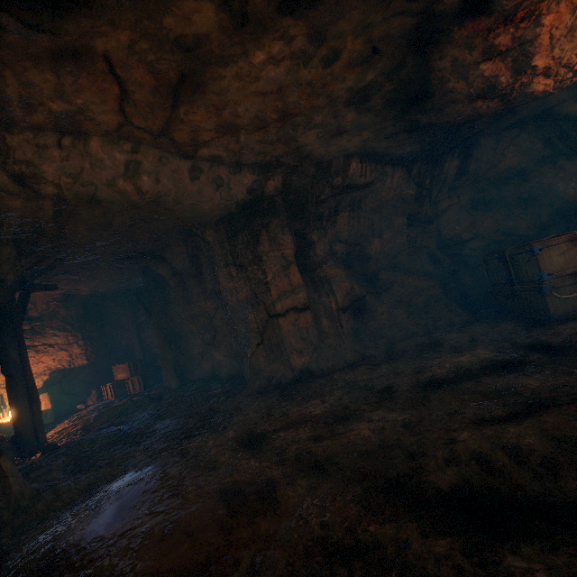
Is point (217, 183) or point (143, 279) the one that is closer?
point (217, 183)

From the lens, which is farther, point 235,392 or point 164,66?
point 235,392

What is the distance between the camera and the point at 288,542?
7.31 feet

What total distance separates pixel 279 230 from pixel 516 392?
5.43 m

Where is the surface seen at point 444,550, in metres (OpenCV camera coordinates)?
(0.97, 1.63, 1.79)

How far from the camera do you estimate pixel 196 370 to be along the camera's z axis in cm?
1084

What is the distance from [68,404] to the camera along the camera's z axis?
11.2 m

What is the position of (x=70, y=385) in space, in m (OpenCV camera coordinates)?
(-8.64, 3.84, 11.45)

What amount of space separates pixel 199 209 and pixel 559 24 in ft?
22.5

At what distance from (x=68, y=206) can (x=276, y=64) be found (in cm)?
419

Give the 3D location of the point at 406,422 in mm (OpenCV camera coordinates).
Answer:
(1451, 1651, 3559)

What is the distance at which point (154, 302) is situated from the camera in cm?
1070

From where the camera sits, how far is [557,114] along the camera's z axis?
26.7 feet

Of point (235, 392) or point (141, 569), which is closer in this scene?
point (141, 569)

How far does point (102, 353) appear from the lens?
40.6ft

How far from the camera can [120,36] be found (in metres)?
3.24

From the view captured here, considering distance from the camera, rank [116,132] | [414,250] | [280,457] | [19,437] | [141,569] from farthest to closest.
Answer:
1. [414,250]
2. [19,437]
3. [116,132]
4. [280,457]
5. [141,569]

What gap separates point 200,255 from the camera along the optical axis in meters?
8.66

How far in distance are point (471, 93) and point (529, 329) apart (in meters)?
4.88

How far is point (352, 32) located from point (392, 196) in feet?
19.5

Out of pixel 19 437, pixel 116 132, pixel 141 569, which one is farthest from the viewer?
pixel 19 437

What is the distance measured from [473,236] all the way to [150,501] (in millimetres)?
11404

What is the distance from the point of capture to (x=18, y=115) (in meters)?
3.86
